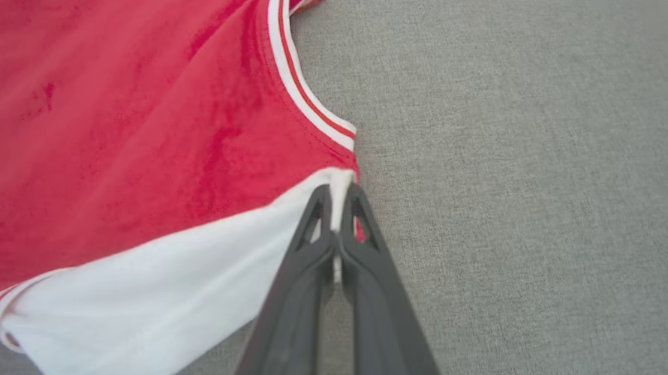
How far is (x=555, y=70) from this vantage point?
0.803ft

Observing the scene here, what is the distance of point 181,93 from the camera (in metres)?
0.23

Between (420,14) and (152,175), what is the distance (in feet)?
0.70

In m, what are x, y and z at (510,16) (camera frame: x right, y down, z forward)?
(0.134, -0.129, 0.268)

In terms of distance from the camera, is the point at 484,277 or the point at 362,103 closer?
the point at 484,277

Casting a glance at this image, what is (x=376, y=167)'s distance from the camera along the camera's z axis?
0.22 meters

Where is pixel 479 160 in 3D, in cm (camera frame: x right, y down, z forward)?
(8.8, -1.7, 21.7)

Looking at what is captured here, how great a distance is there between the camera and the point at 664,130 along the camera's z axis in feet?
0.74

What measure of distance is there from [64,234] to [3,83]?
12.5 cm

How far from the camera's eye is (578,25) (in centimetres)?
26.5

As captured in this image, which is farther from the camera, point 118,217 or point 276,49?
point 276,49

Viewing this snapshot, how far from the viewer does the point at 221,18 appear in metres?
0.26

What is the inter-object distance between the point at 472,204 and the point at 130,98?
220 millimetres

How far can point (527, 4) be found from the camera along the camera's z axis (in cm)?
27.5

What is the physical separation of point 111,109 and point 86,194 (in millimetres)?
57

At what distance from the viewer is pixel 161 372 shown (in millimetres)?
143

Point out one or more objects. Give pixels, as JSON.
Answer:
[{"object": "cloth", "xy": [170, 291]}]

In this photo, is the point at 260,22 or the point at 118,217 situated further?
the point at 260,22
